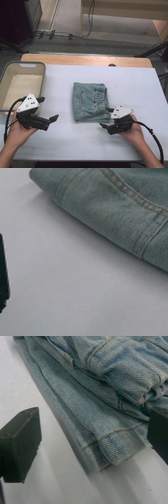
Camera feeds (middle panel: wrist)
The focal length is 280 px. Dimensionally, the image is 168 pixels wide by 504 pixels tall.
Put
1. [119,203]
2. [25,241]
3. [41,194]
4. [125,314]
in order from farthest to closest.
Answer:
[41,194] → [25,241] → [119,203] → [125,314]

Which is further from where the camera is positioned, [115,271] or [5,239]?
[5,239]

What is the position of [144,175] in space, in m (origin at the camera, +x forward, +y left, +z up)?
(0.256, -0.056, 0.072)

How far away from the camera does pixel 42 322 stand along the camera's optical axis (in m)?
0.22

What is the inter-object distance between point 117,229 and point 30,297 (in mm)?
90

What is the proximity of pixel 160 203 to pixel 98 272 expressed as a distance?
8.3cm

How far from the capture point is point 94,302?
22.9cm

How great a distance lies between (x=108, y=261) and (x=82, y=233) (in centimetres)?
4.1

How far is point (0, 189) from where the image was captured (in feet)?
1.06

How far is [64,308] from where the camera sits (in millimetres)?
227

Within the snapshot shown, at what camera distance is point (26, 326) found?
221mm

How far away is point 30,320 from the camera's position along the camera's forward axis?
0.22 metres

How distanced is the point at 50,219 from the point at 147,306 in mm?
132

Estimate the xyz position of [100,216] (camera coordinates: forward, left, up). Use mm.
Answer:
(242, -15, 30)

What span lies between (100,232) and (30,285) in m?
0.07

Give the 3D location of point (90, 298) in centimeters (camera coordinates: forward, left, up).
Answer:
(23.1, -0.6, -3.8)

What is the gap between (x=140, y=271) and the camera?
9.58 inches

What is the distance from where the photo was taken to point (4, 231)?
284 mm

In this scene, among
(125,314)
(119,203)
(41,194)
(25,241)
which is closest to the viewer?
(125,314)

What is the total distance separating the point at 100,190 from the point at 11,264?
0.336 feet

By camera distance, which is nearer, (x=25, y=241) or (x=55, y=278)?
(x=55, y=278)

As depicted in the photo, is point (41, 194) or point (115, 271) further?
point (41, 194)

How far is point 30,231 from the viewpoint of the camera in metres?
0.28
